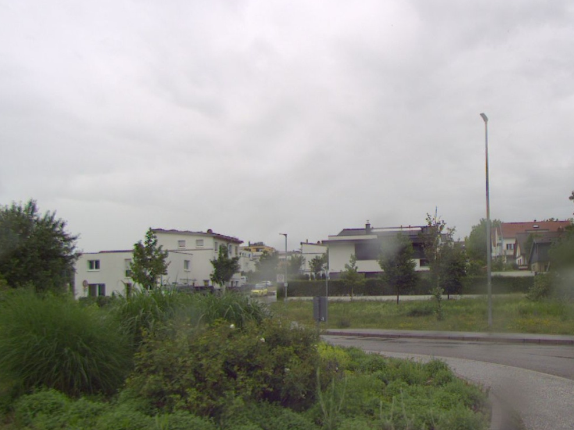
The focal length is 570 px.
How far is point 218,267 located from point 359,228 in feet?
59.6

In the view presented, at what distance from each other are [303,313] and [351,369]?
93.7 feet

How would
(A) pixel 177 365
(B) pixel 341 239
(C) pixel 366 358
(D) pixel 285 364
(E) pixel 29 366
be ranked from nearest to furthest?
(A) pixel 177 365 → (D) pixel 285 364 → (E) pixel 29 366 → (C) pixel 366 358 → (B) pixel 341 239

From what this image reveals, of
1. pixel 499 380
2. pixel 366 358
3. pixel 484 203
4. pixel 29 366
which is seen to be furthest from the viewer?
pixel 484 203

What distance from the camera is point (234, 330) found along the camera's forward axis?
20.2ft

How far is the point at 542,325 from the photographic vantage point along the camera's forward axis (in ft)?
67.0

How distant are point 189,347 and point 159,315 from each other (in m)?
1.45

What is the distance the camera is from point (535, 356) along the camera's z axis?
482 inches

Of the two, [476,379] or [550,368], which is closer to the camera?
[476,379]

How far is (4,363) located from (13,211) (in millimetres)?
36730

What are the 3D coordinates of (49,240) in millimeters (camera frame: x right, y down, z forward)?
(-15173, 1690, 38811)

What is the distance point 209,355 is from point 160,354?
0.46 metres

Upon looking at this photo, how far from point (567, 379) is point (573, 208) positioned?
42.9 metres

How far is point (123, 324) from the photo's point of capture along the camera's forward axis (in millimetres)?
7550

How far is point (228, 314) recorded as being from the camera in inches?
256

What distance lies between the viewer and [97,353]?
257 inches

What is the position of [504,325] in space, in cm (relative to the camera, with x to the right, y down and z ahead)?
(841, 407, 2114)

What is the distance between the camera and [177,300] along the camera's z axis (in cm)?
826

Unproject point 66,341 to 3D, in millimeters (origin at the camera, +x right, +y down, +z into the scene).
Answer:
(-2362, 1333, 6397)

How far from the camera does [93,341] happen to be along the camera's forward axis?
21.1 feet

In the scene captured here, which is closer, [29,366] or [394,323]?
[29,366]

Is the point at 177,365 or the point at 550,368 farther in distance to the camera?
the point at 550,368

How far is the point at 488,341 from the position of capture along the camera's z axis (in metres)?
18.3
